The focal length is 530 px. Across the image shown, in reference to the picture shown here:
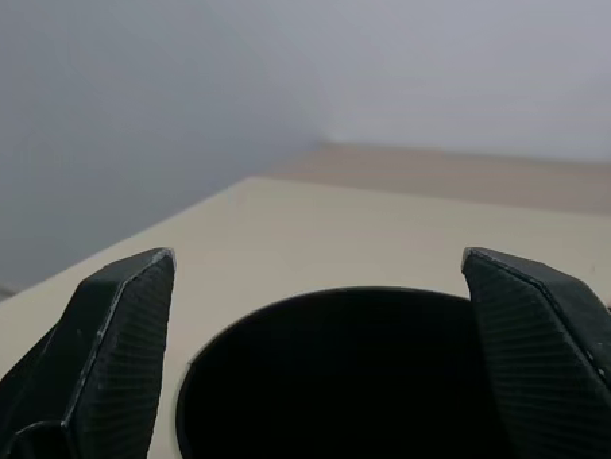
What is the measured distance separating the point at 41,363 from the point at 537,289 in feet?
0.219

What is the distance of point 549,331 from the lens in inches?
2.85

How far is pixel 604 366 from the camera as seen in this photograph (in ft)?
0.212

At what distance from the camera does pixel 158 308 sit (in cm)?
9.1

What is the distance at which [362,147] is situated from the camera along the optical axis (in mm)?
775

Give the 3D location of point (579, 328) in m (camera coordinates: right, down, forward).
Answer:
(0.035, 0.013, 0.069)

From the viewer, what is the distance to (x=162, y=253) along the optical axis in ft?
0.326

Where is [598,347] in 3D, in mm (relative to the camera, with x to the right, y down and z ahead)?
(35, 14, 67)

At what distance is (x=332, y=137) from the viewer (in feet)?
2.665

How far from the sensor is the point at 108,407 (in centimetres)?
6.4

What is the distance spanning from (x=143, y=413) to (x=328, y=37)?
2.468ft

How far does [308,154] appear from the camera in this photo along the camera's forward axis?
74.7 cm

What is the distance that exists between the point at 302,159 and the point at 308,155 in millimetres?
24

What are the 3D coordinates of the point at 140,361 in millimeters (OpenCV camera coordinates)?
(-24, 20, 78)

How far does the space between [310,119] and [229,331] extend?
0.703 m

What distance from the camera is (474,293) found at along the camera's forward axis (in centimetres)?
10.0
